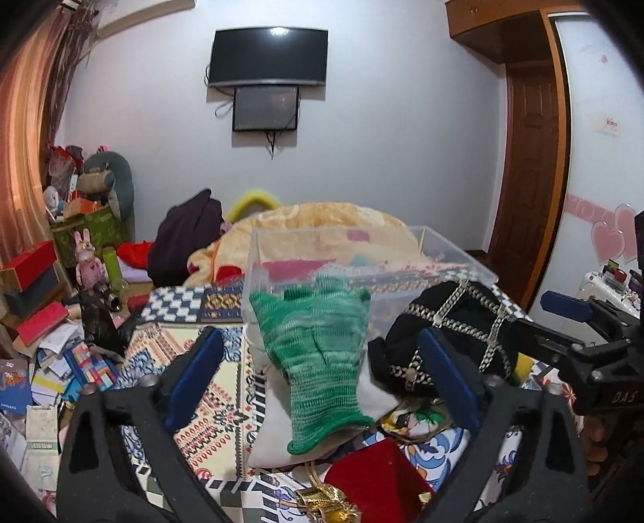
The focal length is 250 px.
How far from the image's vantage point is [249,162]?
1440mm

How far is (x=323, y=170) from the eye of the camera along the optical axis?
1566mm

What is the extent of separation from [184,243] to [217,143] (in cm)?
93.4

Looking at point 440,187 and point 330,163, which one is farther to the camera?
point 440,187

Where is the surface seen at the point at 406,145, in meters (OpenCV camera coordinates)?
(0.610, -0.831, 1.595)

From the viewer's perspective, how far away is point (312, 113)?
1.385m

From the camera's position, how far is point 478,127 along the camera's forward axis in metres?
1.624

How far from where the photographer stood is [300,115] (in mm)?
1378

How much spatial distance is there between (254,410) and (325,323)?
10.2 centimetres

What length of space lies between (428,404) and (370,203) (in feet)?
5.523

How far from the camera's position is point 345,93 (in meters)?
1.362

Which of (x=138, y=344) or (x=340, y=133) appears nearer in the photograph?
(x=138, y=344)

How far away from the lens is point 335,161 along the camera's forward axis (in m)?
1.554

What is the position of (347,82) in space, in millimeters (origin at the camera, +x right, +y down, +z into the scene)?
(163, -1176, 1327)

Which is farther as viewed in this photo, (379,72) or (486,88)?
(486,88)

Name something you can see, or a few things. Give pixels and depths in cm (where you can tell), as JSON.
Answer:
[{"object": "pillow", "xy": [274, 427], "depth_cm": 13.7}, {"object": "hat", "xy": [455, 338]}]

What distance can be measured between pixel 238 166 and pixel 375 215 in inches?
38.63

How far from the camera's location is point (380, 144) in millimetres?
1559
